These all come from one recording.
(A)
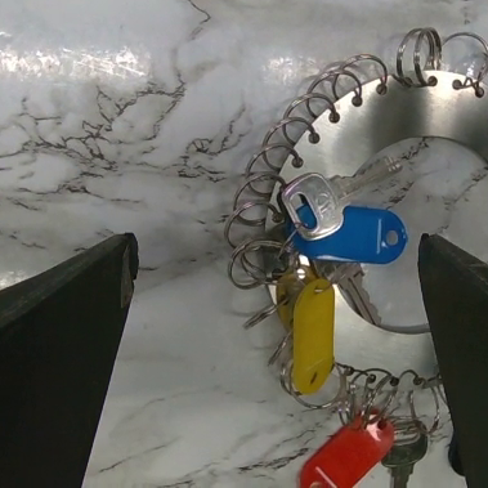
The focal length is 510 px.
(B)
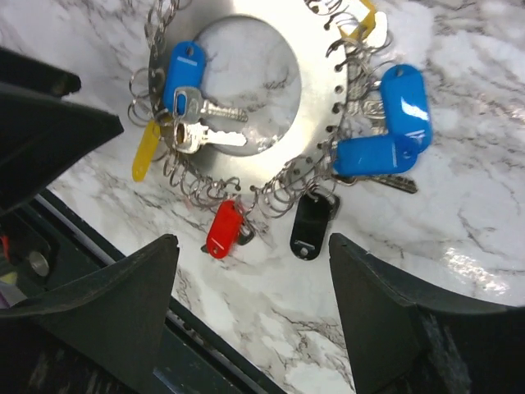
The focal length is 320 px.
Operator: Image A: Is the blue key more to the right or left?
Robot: Right.
